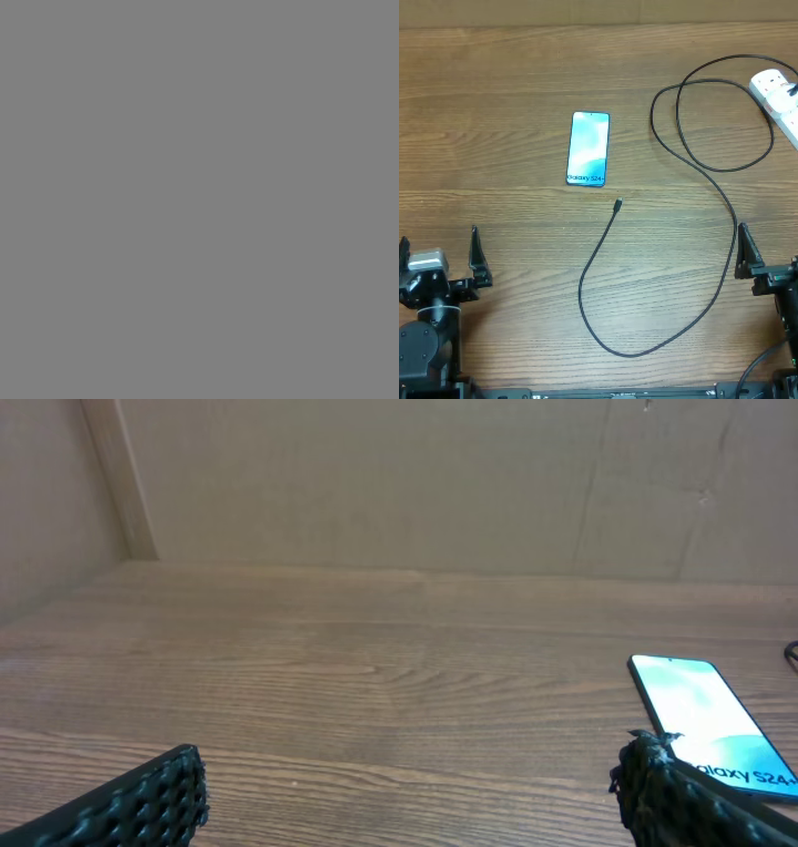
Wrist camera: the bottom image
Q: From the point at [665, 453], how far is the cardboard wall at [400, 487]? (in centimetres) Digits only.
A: 34.0
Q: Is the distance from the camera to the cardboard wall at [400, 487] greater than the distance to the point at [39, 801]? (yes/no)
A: yes
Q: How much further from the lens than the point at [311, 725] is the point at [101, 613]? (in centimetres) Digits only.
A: 17.9
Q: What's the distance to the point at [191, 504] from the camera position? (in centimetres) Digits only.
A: 61.5
